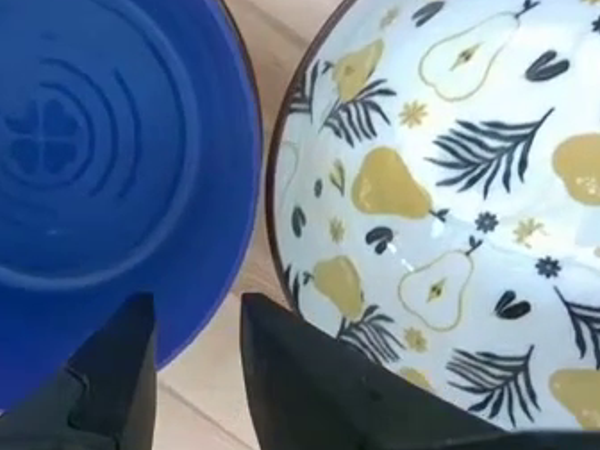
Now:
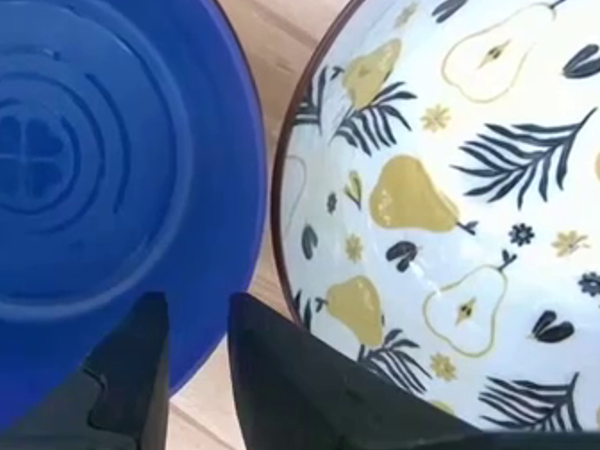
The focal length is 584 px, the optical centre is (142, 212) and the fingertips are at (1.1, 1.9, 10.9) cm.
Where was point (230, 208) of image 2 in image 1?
[229, 188]
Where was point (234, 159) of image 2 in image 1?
[234, 145]
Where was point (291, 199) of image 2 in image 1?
[284, 181]
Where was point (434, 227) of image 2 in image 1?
[409, 214]
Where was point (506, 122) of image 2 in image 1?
[475, 119]
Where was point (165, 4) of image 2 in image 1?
[176, 0]
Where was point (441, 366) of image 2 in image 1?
[414, 339]
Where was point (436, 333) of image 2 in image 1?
[409, 309]
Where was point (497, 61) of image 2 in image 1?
[468, 63]
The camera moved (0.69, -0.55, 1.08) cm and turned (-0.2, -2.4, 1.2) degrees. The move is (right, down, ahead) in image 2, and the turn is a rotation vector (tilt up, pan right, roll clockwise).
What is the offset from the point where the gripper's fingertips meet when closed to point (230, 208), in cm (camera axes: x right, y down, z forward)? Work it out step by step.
Same point in image 1: (229, 188)
Lens distortion: small
Without the rotation = (229, 188) rotated by (0.2, 2.4, -1.2) degrees = (254, 184)
Parallax in x = 254 - 230 = 24 px
Pixels from centre = 254 - 142 = 112 px
Depth = (focal length · move right - pixels from centre · move ahead) / parallax = (584 · 0.69 - 112 · 1.08) / 24 = (402.96 - 120.96) / 24 = 282 / 24 = 11.8 cm
Right of the camera = (x - centre x) · depth / focal length = (230 - 142) · 11.8 / 584 = 1.8 cm
Down from the camera = (y - centre y) · depth / focal length = (208 - 212) · 11.8 / 584 = -0.1 cm
From the fingertips = (right, down, depth) - fingertips = (1.8, -0.1, 11.8) - (1.1, 1.9, 10.9) = (0.7, -2.0, 0.9) cm
Would the fingertips close on that exact spot? no
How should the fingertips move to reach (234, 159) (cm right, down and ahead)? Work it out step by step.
Same point in image 1: (234, 145)
Lens distortion: small
Without the rotation = (234, 145) rotated by (0.2, 2.4, -1.2) degrees = (258, 140)
Parallax in x = 258 - 234 = 24 px
Pixels from centre = 258 - 142 = 116 px
Depth = (focal length · move right - pixels from centre · move ahead) / parallax = (584 · 0.69 - 116 · 1.08) / 24 = (402.96 - 125.28) / 24 = 277.68 / 24 = 11.6 cm
Right of the camera = (x - centre x) · depth / focal length = (234 - 142) · 11.6 / 584 = 1.8 cm
Down from the camera = (y - centre y) · depth / focal length = (159 - 212) · 11.6 / 584 = -1.1 cm
From the fingertips = (right, down, depth) - fingertips = (1.8, -1.1, 11.6) - (1.1, 1.9, 10.9) = (0.7, -3.0, 0.7) cm
Would the fingertips close on that exact spot? no
